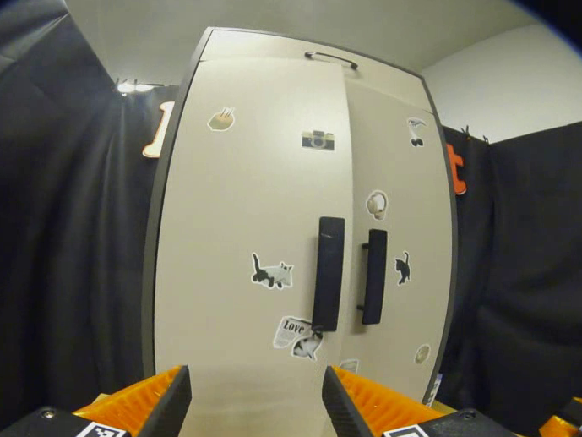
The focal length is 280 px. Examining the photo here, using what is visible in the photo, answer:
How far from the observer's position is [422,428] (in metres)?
0.057

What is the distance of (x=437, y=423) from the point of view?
2.29 inches

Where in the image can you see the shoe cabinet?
[302,248]

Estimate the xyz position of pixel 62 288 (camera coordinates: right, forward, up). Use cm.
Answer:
(-68.1, 56.4, -21.5)

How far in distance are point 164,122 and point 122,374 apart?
3.628ft

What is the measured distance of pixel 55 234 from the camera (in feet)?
1.872

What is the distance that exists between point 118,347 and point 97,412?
0.940m

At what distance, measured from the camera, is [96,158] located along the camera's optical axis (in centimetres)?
79.5

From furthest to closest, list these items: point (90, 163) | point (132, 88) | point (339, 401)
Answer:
1. point (132, 88)
2. point (90, 163)
3. point (339, 401)

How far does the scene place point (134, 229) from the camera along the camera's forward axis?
32.76 inches

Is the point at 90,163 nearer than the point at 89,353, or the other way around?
the point at 89,353

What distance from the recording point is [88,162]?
756mm

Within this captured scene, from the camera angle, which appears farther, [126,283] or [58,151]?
[126,283]

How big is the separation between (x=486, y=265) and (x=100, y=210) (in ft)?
4.845

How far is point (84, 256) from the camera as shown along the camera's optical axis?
702 millimetres

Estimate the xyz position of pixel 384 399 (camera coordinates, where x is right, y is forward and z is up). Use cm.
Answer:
(4.8, 9.4, -9.2)

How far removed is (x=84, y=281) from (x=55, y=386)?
0.427m

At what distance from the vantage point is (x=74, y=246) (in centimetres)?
65.6
